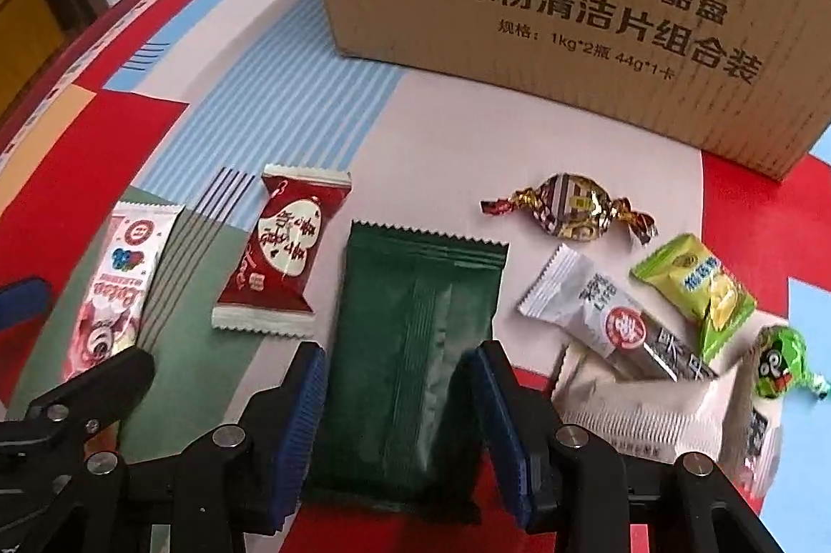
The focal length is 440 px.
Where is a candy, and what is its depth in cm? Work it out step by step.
Location: (569, 205)
Edges: (562, 237), (582, 176)
Apparent span = √((582 - 562)² + (237 - 176)²) = 64 px
Actual span ≈ 2.1 cm
Depth = focal length × actual span / apparent span = 440 × 2.1 / 64 = 14.4 cm
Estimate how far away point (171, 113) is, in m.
0.207
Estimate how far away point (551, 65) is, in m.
0.161
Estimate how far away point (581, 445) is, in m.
0.072
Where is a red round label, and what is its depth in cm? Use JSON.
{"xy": [625, 328], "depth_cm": 11.3}
